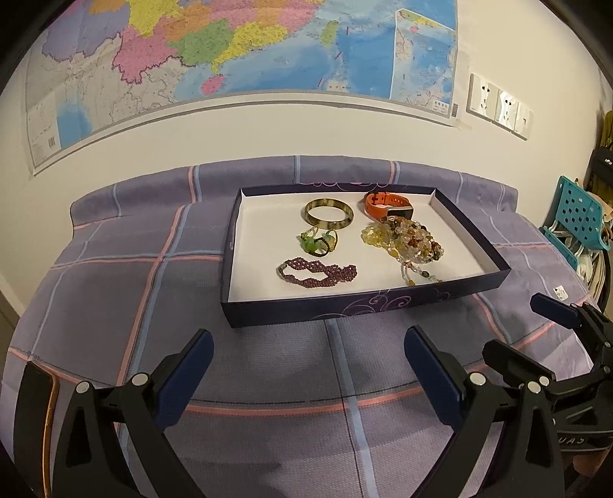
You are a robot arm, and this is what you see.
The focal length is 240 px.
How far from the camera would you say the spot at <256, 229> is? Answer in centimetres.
approx. 27.0 centimetres
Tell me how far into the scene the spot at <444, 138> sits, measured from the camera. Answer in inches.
approx. 13.8 inches
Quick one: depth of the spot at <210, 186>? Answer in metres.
approx. 0.342 metres
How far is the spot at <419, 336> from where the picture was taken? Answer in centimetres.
approx. 9.5 centimetres
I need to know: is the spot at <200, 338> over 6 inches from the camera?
no
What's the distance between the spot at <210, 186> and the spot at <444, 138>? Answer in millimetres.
approx. 439 millimetres
